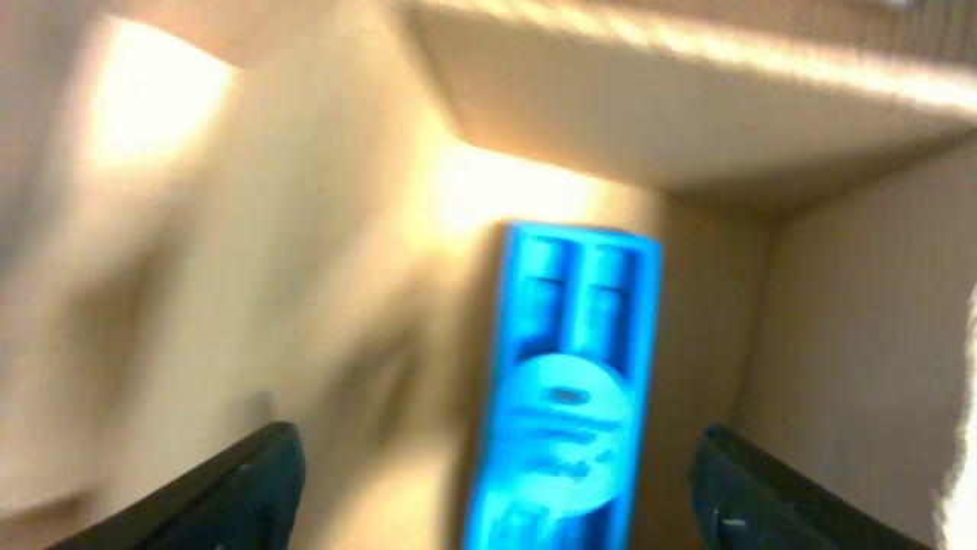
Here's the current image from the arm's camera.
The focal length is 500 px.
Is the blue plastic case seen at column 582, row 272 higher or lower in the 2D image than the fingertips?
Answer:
higher
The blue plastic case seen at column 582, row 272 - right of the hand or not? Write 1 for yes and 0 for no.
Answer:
1
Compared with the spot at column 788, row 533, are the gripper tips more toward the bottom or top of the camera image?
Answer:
top
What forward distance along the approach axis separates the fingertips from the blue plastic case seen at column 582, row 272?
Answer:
3.6 inches
